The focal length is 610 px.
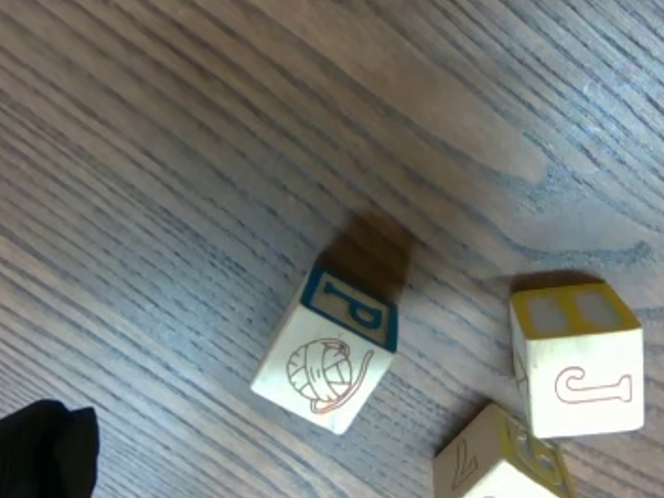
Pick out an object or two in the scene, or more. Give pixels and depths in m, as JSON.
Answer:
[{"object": "blue-topped cube", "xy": [326, 352], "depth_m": 0.163}, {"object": "umbrella cube", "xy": [503, 485], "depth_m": 0.172}, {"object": "yellow-topped cube", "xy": [580, 361], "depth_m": 0.155}]

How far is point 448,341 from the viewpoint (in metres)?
0.192

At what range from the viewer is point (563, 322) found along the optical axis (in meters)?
0.161

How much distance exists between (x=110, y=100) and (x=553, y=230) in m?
0.134

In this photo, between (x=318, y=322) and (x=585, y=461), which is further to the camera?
(x=585, y=461)

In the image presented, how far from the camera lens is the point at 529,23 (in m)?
0.157

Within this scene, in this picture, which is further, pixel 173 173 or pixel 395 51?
pixel 173 173

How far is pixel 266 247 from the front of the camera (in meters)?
0.188

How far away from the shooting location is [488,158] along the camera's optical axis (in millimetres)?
171

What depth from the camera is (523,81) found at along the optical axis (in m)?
0.162

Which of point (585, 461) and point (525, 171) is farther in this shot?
point (585, 461)

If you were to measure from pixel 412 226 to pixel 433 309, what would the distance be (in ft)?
0.091

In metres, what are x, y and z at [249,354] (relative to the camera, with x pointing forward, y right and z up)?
(0.202, -0.026, -0.034)

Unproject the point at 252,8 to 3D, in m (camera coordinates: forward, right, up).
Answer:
(0.166, -0.021, 0.066)

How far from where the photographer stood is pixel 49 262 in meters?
0.199

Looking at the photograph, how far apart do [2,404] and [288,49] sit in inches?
6.23

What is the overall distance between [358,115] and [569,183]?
0.207 feet

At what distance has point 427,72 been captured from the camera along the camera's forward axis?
0.165 meters
